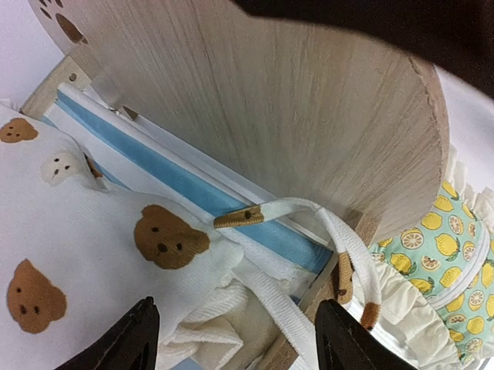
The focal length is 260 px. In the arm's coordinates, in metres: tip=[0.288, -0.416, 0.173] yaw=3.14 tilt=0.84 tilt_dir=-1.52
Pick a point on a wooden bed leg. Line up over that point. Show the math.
Wooden bed leg: pixel (280, 356)
Where the gripper would land: (244, 306)
Offset right in the image ≈ 0.020 m
Offset up in the image ≈ -0.030 m
Image right, in the arm's axes = (cos(yaw), sin(yaw)) = (cos(3.14), sin(3.14)) = (-1.000, 0.002)
Image up, in the arm's axes = (-sin(yaw), cos(yaw)) = (-0.002, -1.000)
Move = offset right × image right + offset up × image up = 0.020 × (-1.000, 0.002) + (-0.030) × (-0.002, -1.000) = (-0.020, 0.030) m
Target = tip + move = (0.288, -0.416) + (-0.020, 0.030) = (0.268, -0.386) m
Length of the move = √((-0.020)² + 0.030²) = 0.036 m
Lined up already (within 0.02 m)? 0.036 ≥ 0.02, so no
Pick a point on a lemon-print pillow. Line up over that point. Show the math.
Lemon-print pillow: pixel (444, 254)
Where the gripper would land: (244, 306)
Offset right in the image ≈ 0.175 m
Offset up in the image ≈ 0.020 m
Image right, in the arm's axes = (cos(yaw), sin(yaw)) = (cos(3.14), sin(3.14)) = (-1.000, 0.002)
Image up, in the arm's axes = (-sin(yaw), cos(yaw)) = (-0.002, -1.000)
Move = offset right × image right + offset up × image up = 0.175 × (-1.000, 0.002) + 0.020 × (-0.002, -1.000) = (-0.175, -0.020) m
Target = tip + move = (0.288, -0.416) + (-0.175, -0.020) = (0.113, -0.436) m
Length of the move = √((-0.175)² + (-0.020)²) = 0.176 m
Lined up already (within 0.02 m)? 0.176 ≥ 0.02, so no
